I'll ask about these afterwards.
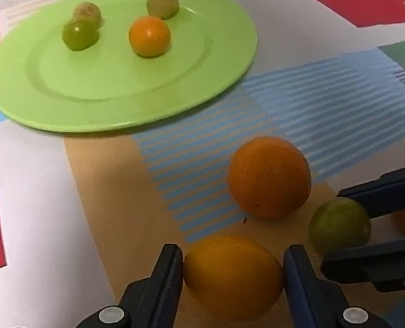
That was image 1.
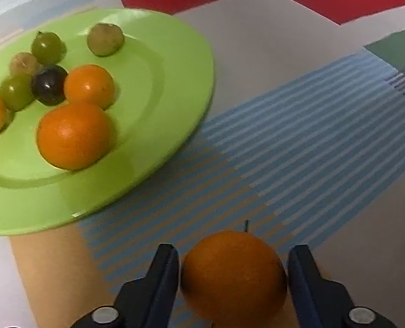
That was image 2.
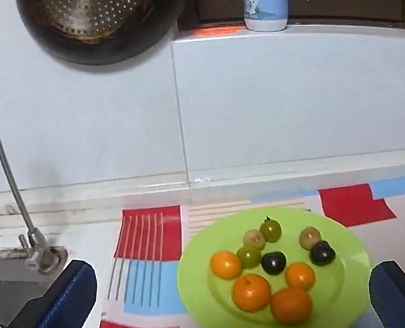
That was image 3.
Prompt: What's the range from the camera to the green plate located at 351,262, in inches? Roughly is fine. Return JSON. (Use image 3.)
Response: {"result_in": 13}

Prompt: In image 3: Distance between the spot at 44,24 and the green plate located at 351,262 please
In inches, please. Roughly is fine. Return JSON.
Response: {"result_in": 18}

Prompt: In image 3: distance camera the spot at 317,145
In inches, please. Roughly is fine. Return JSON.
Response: {"result_in": 18}

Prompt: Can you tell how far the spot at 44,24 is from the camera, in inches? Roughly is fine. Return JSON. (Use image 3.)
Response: {"result_in": 13}

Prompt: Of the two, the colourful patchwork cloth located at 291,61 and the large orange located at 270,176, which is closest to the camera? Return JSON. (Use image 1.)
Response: {"result": "large orange"}

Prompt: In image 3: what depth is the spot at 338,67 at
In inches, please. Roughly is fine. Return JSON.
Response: {"result_in": 16}

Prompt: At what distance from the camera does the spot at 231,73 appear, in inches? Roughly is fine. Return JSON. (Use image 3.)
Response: {"result_in": 16}

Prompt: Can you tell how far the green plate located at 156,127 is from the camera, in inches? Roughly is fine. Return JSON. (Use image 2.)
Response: {"result_in": 7}

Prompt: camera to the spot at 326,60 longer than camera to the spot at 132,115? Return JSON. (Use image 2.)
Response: {"result": true}

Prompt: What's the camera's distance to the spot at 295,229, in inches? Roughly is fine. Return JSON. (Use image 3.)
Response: {"result_in": 16}

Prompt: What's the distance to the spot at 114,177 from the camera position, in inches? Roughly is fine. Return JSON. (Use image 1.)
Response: {"result_in": 7}

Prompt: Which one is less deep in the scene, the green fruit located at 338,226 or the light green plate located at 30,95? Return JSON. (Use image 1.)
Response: {"result": "green fruit"}

